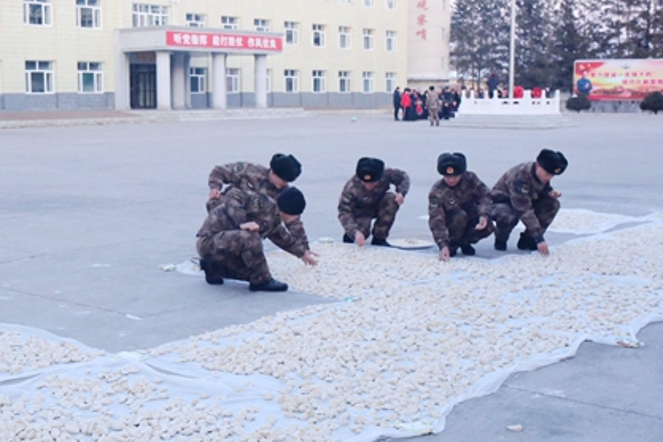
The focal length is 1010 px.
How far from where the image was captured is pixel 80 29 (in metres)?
46.3

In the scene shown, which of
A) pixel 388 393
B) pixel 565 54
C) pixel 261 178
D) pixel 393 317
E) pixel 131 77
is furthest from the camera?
pixel 565 54

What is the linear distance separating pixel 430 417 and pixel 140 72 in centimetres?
4655

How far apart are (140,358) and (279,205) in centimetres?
263

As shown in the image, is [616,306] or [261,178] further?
[261,178]

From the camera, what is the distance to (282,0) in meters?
58.0

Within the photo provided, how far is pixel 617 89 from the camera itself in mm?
61934

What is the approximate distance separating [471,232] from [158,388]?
476 centimetres

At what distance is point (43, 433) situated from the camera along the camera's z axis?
4.24 meters

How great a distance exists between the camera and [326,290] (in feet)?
24.9

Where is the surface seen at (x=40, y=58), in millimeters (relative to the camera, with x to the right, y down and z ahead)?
(-13094, -7358, 44645)

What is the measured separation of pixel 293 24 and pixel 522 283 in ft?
173

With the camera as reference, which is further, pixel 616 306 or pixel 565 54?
pixel 565 54

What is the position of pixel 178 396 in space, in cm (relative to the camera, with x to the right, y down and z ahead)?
(-76, 87, 492)

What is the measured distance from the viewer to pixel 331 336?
6.08m

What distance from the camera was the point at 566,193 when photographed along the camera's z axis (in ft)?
47.5

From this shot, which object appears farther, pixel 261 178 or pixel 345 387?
pixel 261 178

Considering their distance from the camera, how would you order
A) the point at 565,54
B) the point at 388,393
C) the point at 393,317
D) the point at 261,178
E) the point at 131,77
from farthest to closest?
the point at 565,54 → the point at 131,77 → the point at 261,178 → the point at 393,317 → the point at 388,393

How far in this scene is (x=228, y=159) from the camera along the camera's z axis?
20058mm

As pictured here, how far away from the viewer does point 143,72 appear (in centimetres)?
4962

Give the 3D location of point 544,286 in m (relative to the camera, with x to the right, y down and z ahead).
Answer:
(1.58, 0.50, 7.81)

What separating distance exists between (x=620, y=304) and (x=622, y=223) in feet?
14.7

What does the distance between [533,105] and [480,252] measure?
106 feet
